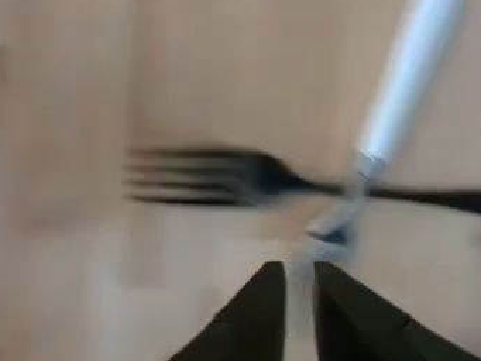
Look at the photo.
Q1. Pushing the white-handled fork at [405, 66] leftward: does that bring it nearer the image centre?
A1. yes

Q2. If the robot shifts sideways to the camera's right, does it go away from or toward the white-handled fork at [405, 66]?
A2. toward

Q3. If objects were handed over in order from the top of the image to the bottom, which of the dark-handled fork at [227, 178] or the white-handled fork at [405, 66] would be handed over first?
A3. the white-handled fork

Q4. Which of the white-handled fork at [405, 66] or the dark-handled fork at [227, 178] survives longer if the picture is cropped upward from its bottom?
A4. the white-handled fork

